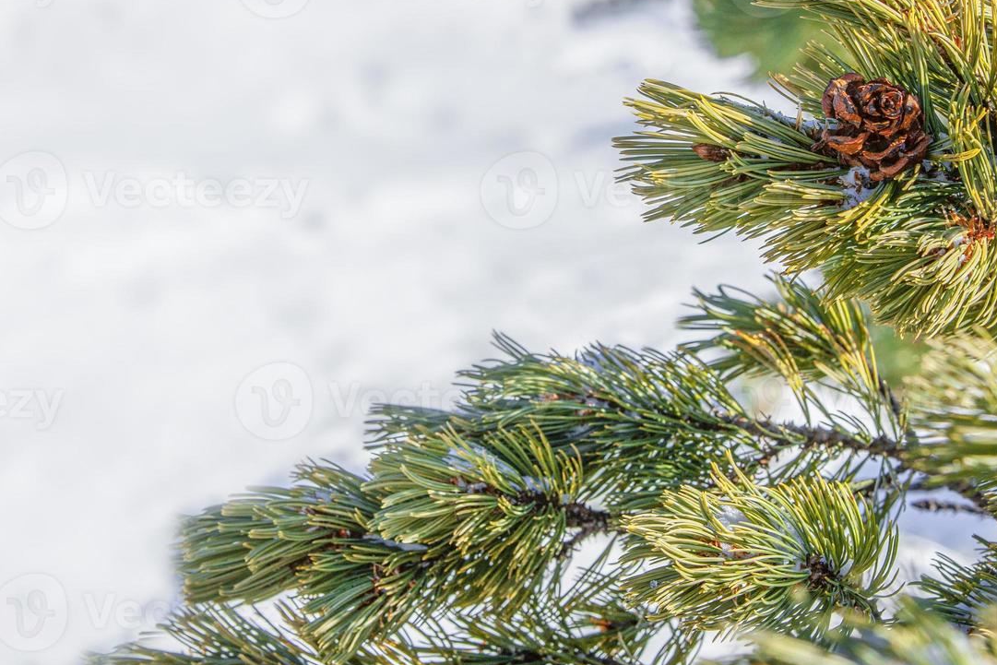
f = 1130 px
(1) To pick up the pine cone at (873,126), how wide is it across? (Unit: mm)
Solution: I'd put it at 34 mm.
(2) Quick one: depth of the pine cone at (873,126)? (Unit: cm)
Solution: The pine cone at (873,126) sits about 40.4 cm away.
